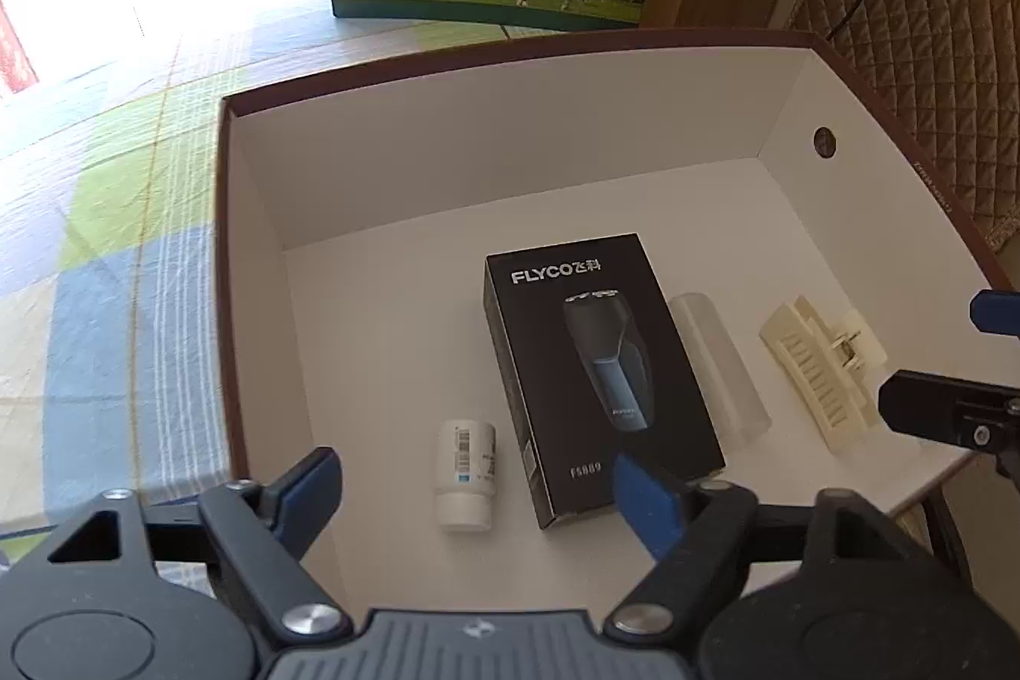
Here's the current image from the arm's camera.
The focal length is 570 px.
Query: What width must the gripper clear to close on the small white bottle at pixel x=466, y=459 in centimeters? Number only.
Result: 2.6
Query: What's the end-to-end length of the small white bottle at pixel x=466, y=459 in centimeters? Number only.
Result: 4.9
